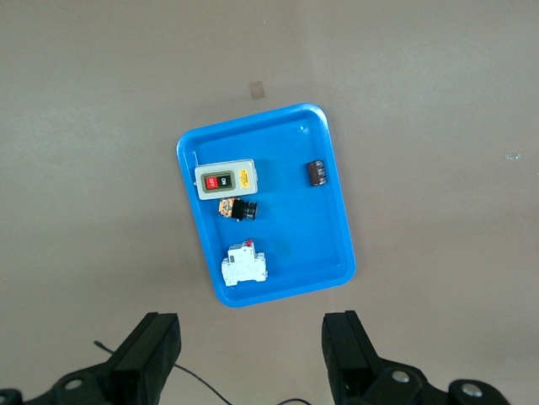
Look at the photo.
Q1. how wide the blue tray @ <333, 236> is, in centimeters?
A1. 27 centimeters

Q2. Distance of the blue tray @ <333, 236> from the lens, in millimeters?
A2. 614 millimeters

